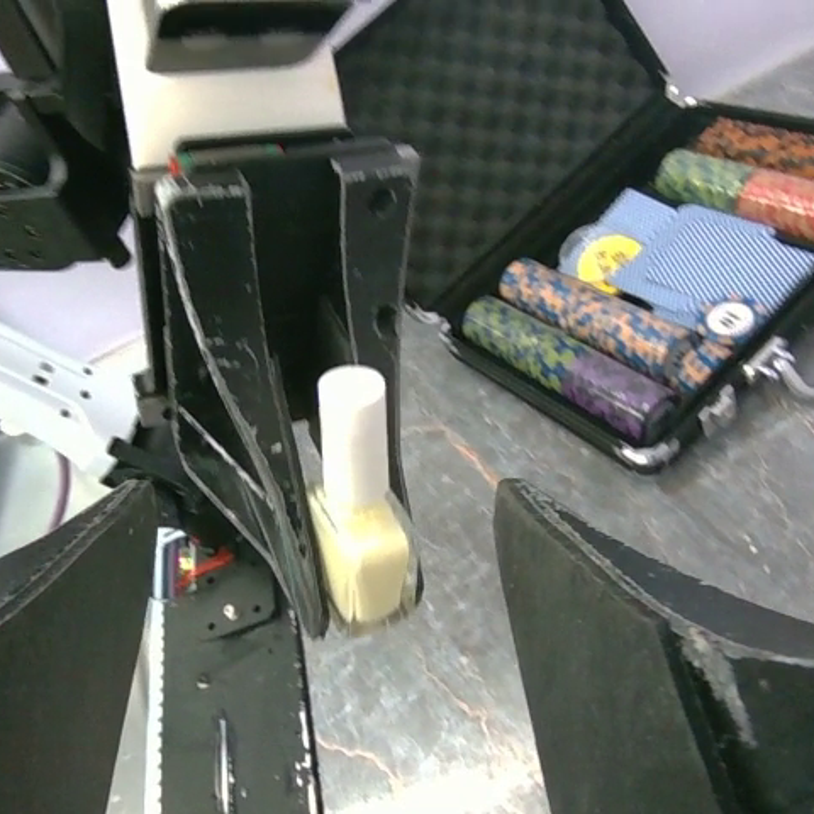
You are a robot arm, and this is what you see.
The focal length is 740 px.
Width-wise, the smooth white cap @ (350,385) comes in at 16 millimetres.
A ruler laid along the smooth white cap @ (350,385) would read about 35 millimetres.
For the bottle @ (360,518) versus the black case, closer to the camera is the bottle.
